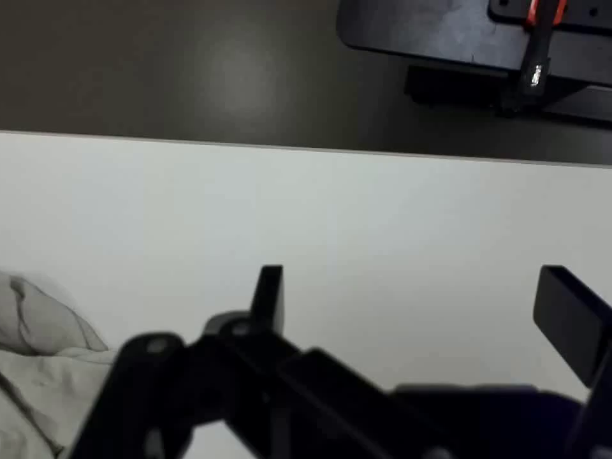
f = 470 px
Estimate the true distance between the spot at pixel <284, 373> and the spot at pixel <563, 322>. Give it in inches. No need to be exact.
It's about 4 inches.

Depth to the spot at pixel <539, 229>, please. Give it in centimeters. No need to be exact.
Depth: 39 centimeters.

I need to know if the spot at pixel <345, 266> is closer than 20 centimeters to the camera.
no

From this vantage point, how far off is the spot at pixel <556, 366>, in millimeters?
About 402 millimeters.

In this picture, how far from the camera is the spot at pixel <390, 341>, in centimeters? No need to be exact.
Depth: 44 centimeters.

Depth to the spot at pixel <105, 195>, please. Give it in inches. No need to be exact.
About 19 inches.

